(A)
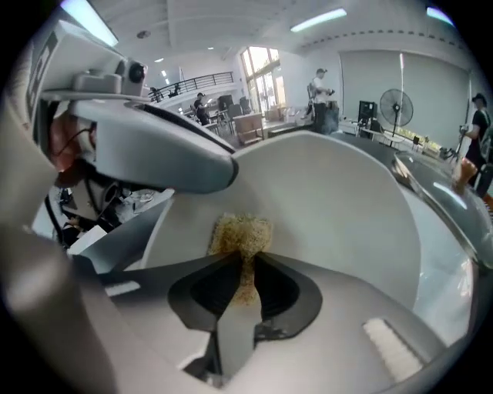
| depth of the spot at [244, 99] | 3.38 metres |
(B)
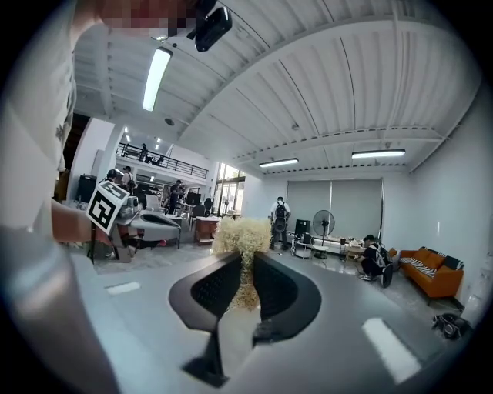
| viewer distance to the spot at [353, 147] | 1.95 metres |
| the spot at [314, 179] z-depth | 3.76 metres |
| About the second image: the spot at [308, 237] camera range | 2.77 metres |
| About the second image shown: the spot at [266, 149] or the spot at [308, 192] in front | the spot at [266, 149] |
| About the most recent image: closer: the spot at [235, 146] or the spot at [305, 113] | the spot at [305, 113] |
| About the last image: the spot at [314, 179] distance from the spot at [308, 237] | 2.06 metres |
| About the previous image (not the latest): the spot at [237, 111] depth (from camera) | 2.68 metres |
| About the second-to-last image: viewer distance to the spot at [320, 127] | 2.57 metres |
